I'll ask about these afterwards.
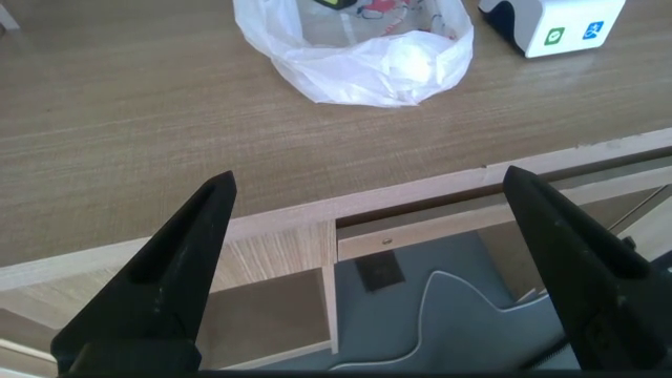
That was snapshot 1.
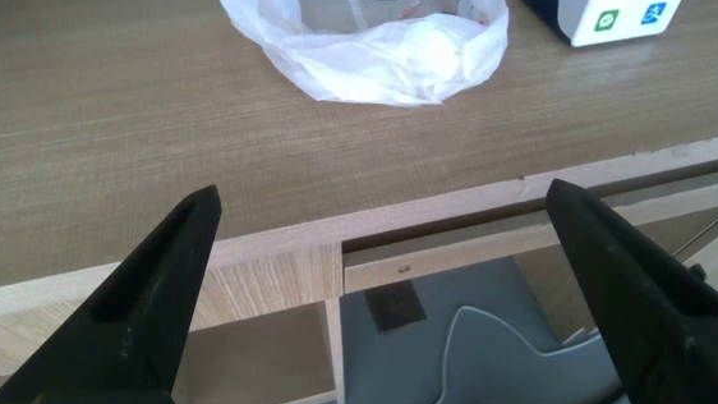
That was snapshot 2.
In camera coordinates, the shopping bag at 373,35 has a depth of 0.265 m.
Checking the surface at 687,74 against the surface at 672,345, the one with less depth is the surface at 672,345.
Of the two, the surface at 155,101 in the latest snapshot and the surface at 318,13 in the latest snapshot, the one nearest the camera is the surface at 155,101 in the latest snapshot.
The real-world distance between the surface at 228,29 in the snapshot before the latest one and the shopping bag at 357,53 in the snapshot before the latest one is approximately 0.213 m.
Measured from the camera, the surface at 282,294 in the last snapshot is 0.353 m away.
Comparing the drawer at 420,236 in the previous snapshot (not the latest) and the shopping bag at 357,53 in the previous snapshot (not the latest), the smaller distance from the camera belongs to the shopping bag.
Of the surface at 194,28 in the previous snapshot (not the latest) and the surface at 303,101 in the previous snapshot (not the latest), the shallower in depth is the surface at 303,101 in the previous snapshot (not the latest).
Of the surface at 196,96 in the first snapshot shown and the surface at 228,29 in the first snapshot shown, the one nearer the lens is the surface at 196,96 in the first snapshot shown.
